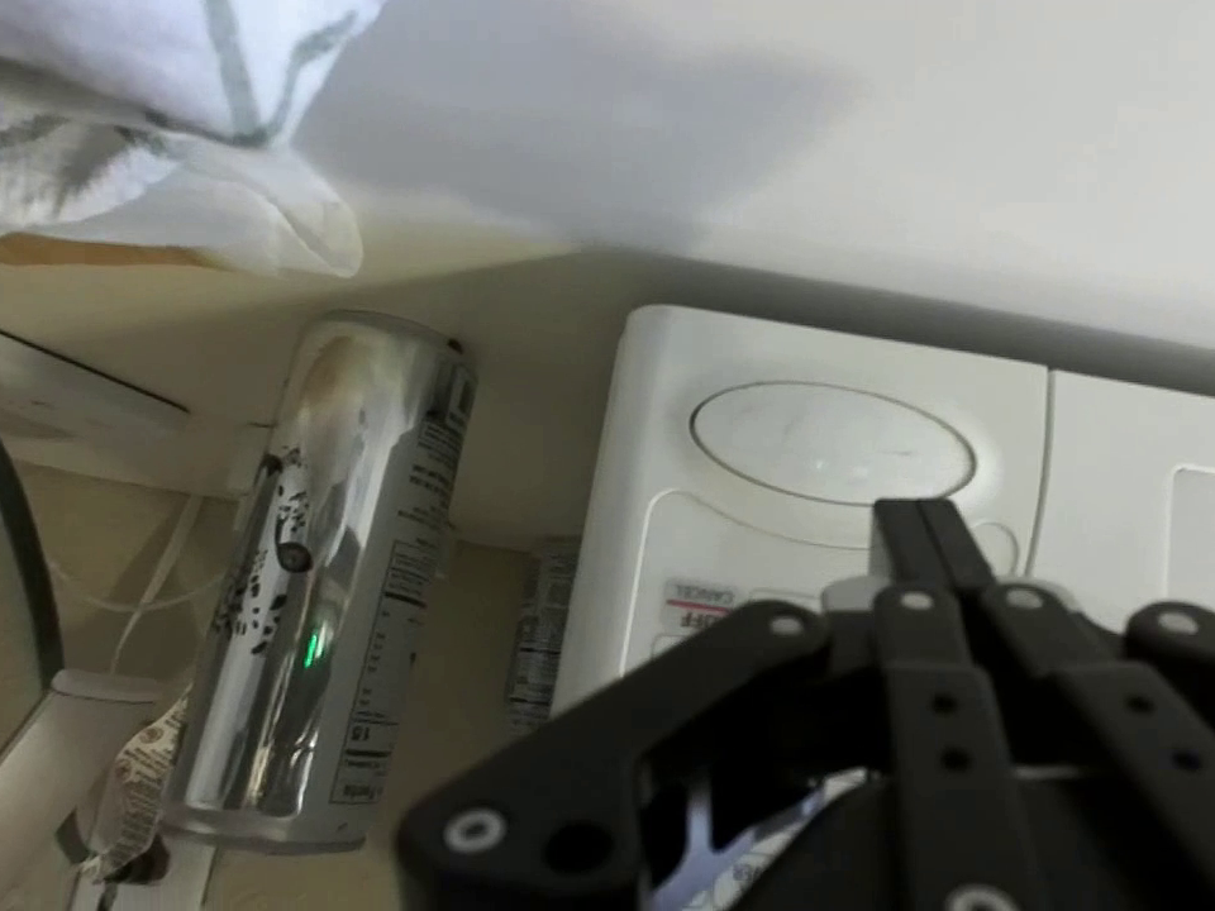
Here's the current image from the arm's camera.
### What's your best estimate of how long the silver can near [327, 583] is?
14.6 cm.

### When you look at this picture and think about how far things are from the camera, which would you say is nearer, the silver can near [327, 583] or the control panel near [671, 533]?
The control panel.

